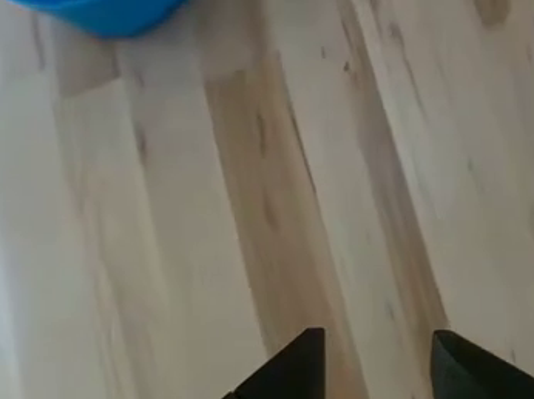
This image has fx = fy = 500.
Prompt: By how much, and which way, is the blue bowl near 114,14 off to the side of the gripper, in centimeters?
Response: 12.3 centimeters to the left

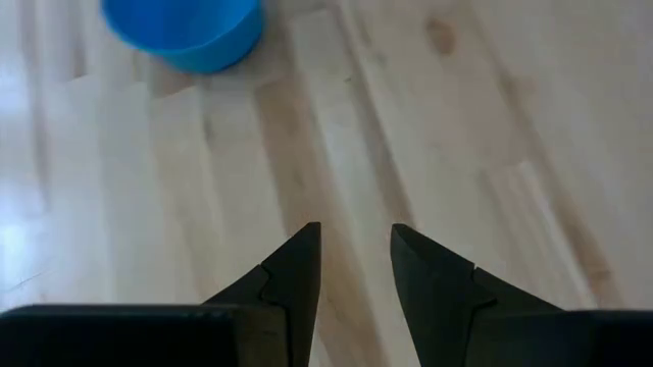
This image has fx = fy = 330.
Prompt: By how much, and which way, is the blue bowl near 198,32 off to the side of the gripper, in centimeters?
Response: 12.3 centimeters to the left

